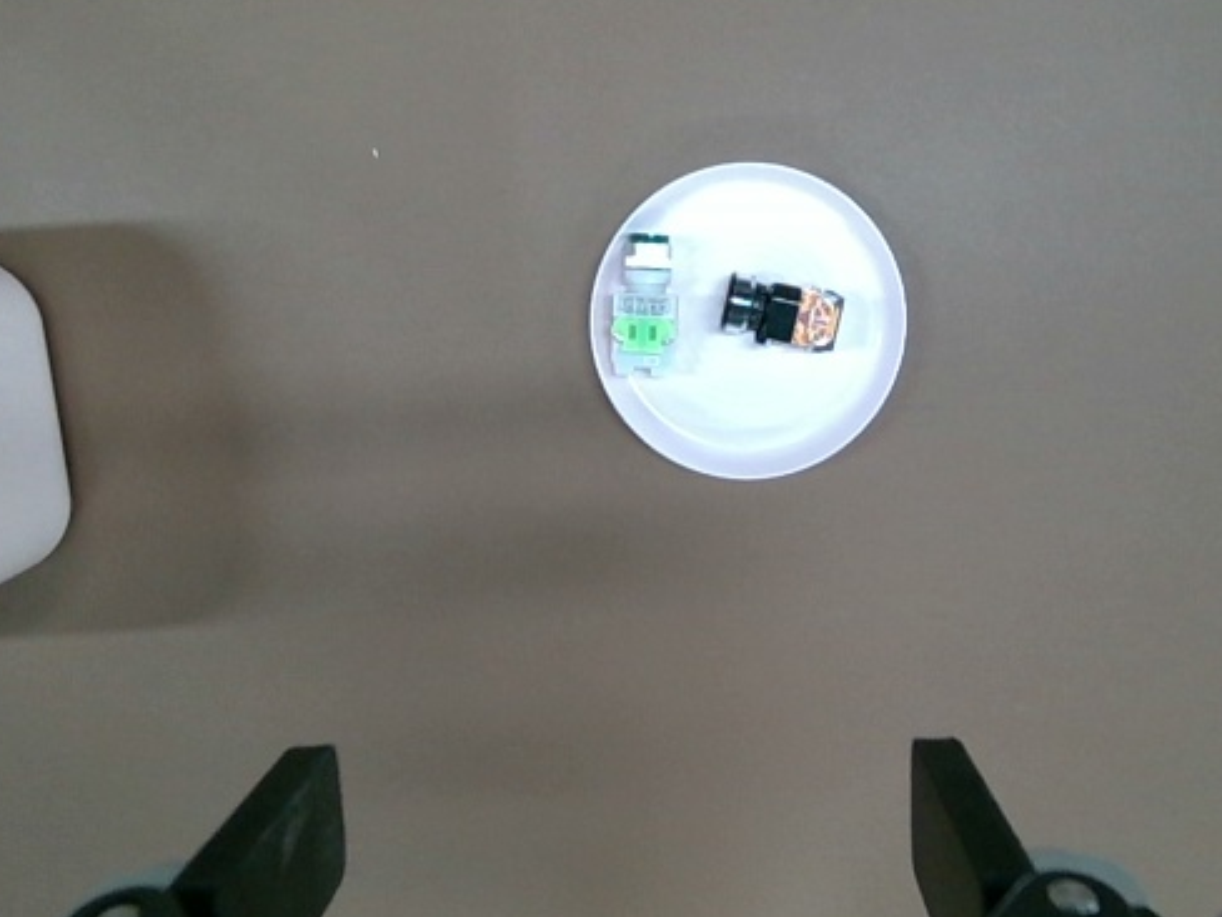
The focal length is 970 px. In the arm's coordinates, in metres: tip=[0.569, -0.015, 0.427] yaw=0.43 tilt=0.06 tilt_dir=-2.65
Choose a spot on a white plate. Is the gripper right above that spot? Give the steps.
White plate: pixel (742, 409)
Where the gripper would land: (709, 420)
Gap right in the picture ≈ 0.020 m
Gap up in the picture ≈ 0.006 m
Picture right, in the arm's axes = (cos(yaw), sin(yaw)) = (cos(0.43), sin(0.43)) = (0.909, 0.417)
Picture up, in the arm's axes = (-sin(yaw), cos(yaw)) = (-0.417, 0.909)
Move = gap right * picture right + gap up * picture up = 0.020 * (0.909, 0.417) + 0.006 * (-0.417, 0.909) = (0.016, 0.014) m
Target = tip + move = (0.569, -0.015) + (0.016, 0.014) = (0.585, -0.001) m
Distance to move = sqrt(0.016^2 + 0.014^2) = 0.021 m
Lined up (within 0.02 m)? 0.021 >= 0.02, so no
